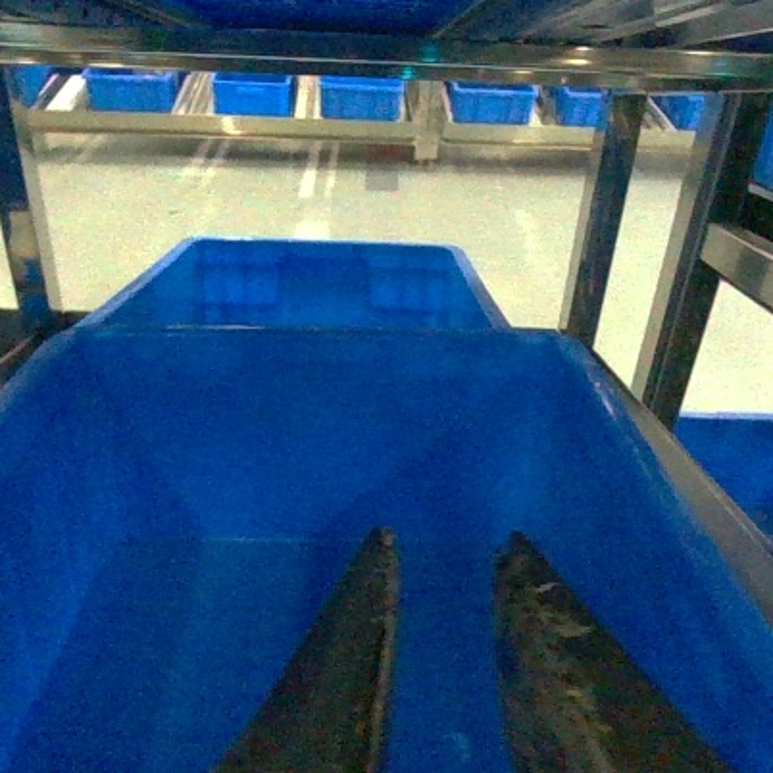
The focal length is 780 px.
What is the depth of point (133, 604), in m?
0.49
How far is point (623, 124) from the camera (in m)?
0.85
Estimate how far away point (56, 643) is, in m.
0.44
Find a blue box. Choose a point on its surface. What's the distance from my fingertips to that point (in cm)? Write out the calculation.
Where the fingertips would meet: at (441, 537), depth ~ 10.1 cm
Blue box: at (214, 281), depth ~ 92.8 cm
Forward = object depth - fingertip depth = 92.8 - 10.1 = 82.7 cm
Right of the fingertips ~ -19.9 cm
Down from the fingertips ~ -12.1 cm
Distance = sqrt(forward**2 + right**2 + down**2) = sqrt(82.7**2 + (-19.9)**2 + (-12.1)**2) = 85.9 cm
